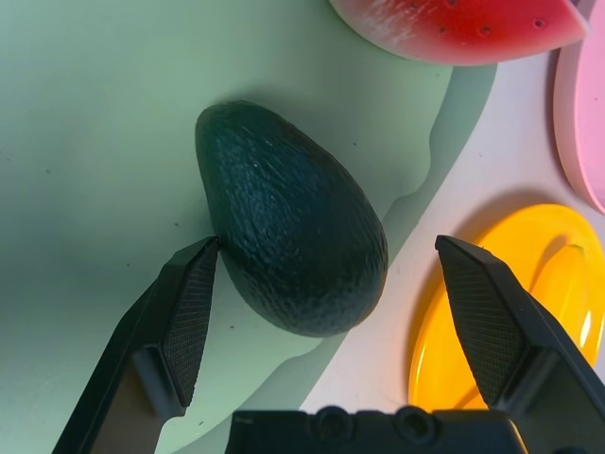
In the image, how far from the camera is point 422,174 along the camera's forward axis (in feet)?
0.64

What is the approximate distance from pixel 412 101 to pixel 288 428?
0.17 m

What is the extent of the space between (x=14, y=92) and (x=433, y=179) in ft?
0.60

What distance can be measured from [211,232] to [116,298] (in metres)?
0.04

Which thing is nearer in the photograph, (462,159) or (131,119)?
(131,119)

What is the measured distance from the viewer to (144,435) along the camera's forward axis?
8.0 centimetres

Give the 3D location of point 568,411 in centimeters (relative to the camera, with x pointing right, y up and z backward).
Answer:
(5.1, -3.5, -7.0)

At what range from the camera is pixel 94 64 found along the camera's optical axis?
12.3 cm

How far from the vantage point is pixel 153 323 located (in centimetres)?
8.3

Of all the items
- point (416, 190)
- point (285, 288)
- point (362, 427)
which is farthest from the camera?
point (416, 190)

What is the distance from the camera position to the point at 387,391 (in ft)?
0.70

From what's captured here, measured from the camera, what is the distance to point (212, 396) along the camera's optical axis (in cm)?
16.1

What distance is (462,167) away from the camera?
0.685 ft

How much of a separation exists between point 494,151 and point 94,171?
8.18 inches

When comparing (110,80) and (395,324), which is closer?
(110,80)

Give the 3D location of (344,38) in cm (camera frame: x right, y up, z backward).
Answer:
(2.1, 8.3, -16.4)

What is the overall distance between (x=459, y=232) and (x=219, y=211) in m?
0.15

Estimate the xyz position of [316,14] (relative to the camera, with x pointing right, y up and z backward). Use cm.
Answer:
(0.8, 8.9, -15.6)

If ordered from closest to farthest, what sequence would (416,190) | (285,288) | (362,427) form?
(362,427), (285,288), (416,190)

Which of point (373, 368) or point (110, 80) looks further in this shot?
point (373, 368)

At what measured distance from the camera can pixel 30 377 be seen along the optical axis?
0.13 metres

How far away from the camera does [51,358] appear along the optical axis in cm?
13.0

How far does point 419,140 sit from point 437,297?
0.09m
